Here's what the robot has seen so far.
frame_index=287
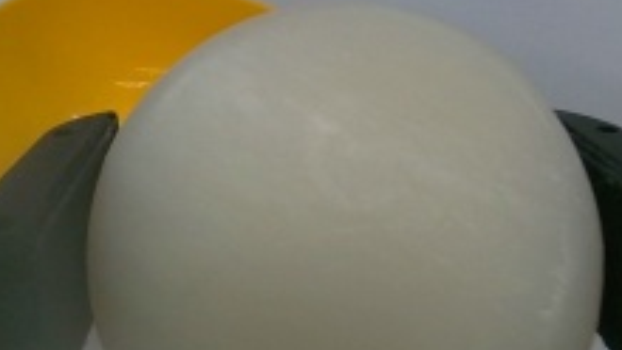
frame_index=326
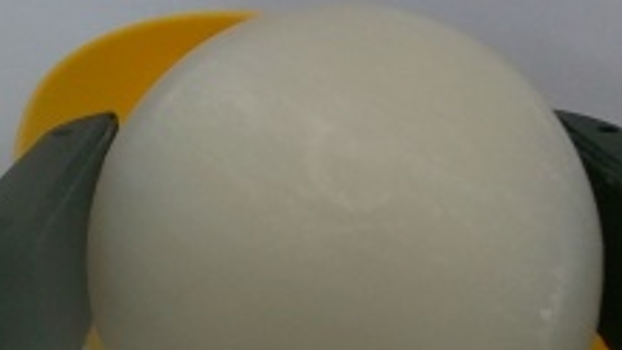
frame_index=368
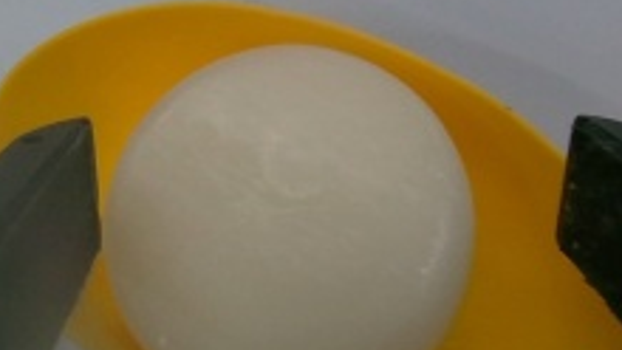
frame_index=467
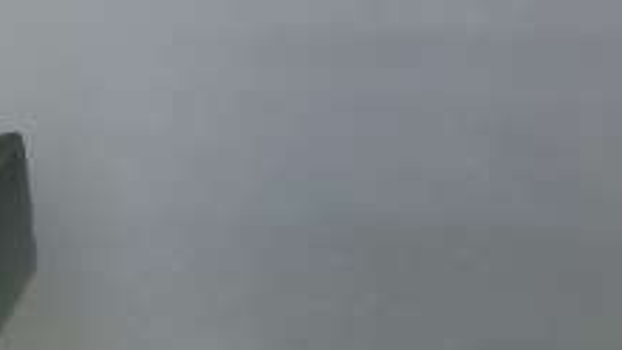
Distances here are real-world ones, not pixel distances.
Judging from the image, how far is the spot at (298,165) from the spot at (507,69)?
roughly 66 millimetres
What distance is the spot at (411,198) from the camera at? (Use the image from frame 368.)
It's 108 millimetres away.
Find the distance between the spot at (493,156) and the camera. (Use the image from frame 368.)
Depth: 126 millimetres.
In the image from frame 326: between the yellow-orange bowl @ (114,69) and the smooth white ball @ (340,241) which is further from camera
Looks like the yellow-orange bowl.
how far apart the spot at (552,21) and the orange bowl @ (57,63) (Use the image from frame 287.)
About 148 millimetres apart.
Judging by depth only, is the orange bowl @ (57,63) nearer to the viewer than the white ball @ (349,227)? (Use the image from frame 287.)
nope
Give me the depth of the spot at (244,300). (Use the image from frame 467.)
Estimated at 151 millimetres.
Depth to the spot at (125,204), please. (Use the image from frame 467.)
Its depth is about 167 millimetres.
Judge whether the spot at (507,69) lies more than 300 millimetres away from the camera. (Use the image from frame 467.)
nope
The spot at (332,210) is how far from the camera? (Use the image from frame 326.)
Looks like 70 millimetres.
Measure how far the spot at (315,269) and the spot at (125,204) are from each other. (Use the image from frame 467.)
roughly 55 millimetres
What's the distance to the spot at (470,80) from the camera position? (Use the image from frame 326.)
Roughly 79 millimetres.
